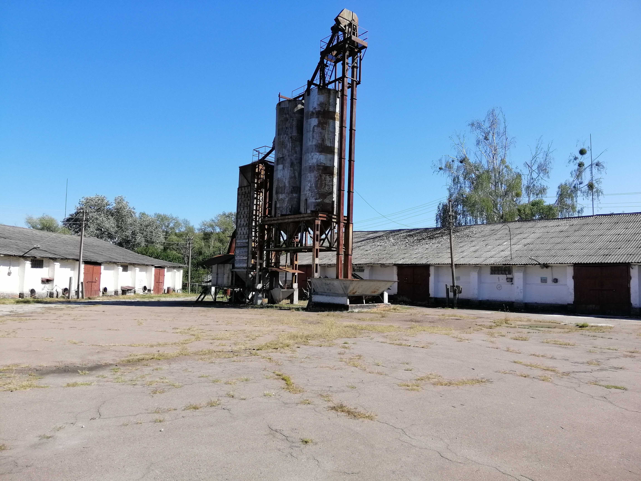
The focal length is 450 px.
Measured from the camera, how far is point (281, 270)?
92.1ft

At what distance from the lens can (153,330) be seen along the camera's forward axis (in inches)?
552

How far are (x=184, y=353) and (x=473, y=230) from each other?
30.7 metres

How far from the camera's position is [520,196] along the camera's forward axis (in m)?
44.8

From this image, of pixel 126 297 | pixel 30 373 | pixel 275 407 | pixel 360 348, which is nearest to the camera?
pixel 275 407

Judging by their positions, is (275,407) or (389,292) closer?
(275,407)

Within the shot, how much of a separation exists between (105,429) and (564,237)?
30.6m

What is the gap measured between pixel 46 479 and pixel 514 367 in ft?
26.1

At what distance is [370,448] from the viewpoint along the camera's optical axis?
180 inches

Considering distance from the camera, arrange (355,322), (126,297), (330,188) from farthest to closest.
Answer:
1. (126,297)
2. (330,188)
3. (355,322)

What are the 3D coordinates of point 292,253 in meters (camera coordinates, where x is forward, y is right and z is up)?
(30.62, -1.90, -0.87)

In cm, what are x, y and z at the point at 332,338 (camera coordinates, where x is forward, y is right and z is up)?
(1290, 35, -279)

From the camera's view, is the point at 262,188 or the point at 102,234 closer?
the point at 262,188

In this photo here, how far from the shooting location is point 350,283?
23.6 meters

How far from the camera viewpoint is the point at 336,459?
428 cm

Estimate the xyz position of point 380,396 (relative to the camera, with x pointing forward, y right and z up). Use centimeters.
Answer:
(654, 86, -225)

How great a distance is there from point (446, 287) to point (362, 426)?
26.2m

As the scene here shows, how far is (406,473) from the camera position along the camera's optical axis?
13.2ft

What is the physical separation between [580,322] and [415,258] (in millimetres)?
15178

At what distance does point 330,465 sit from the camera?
415 centimetres

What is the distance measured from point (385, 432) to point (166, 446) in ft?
7.62

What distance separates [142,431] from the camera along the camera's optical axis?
4.88 metres

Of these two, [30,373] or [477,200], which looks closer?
[30,373]
